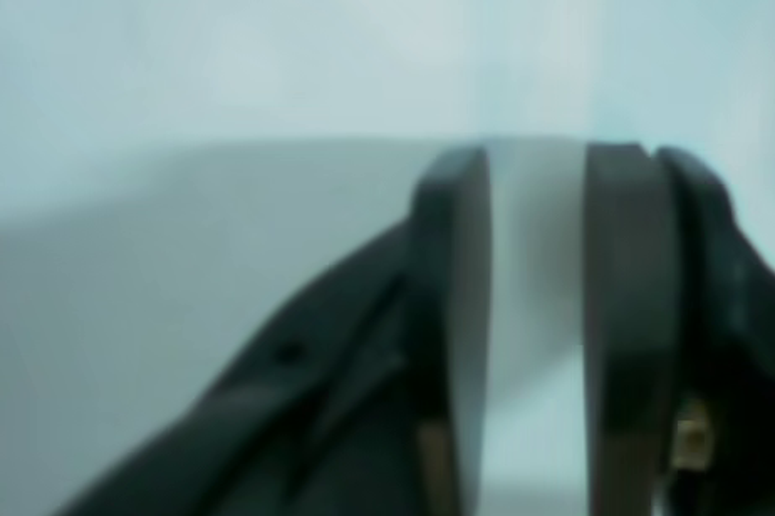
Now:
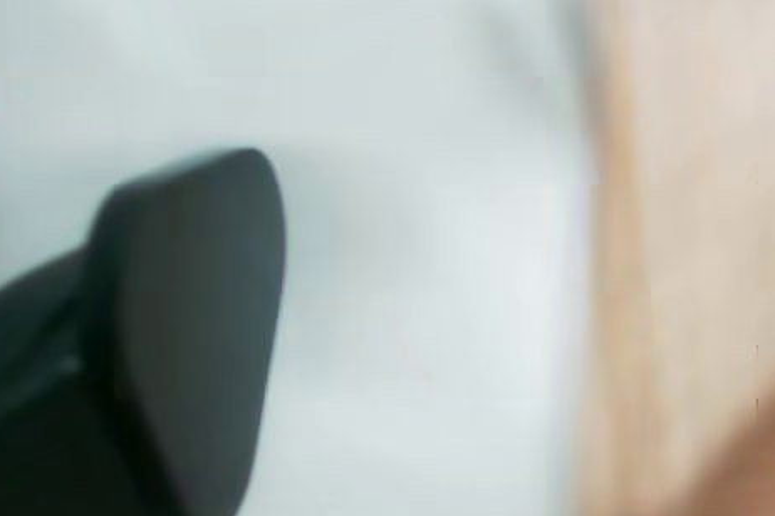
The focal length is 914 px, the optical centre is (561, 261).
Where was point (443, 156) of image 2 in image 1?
out of view
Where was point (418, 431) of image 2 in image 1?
out of view
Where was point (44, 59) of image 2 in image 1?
out of view
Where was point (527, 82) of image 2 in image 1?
out of view
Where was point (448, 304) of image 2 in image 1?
out of view
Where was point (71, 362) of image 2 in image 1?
on the gripper
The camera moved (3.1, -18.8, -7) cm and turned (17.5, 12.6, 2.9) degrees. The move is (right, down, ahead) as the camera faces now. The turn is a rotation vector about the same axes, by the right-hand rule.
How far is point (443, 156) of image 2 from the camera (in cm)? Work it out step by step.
Same point in image 1: out of view, so can't triangulate
Estimated depth ≈ 17.1 cm
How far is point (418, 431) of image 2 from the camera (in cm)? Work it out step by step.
Same point in image 1: out of view, so can't triangulate
Estimated depth ≈ 17.4 cm
